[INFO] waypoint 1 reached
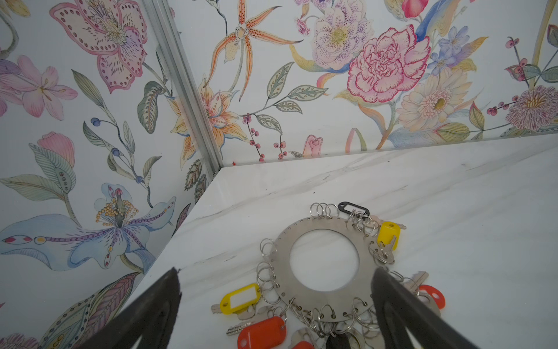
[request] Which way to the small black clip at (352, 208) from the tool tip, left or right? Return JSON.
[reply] {"result": "right"}
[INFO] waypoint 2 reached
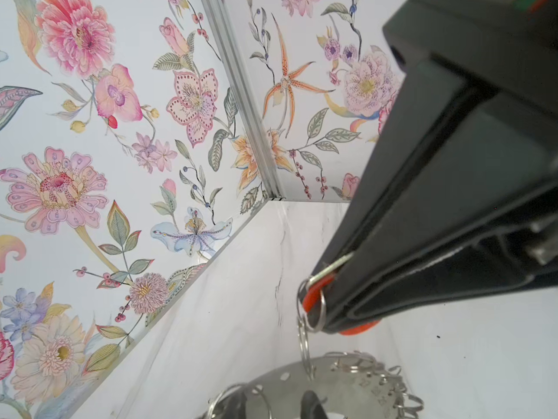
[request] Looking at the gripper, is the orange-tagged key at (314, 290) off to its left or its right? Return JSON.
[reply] {"result": "right"}
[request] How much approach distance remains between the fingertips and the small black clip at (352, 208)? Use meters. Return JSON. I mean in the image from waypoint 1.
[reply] {"result_m": 0.189}
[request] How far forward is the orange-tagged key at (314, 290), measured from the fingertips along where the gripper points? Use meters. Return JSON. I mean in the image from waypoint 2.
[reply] {"result_m": 0.020}
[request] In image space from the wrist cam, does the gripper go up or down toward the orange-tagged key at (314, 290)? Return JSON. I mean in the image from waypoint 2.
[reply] {"result": "up"}
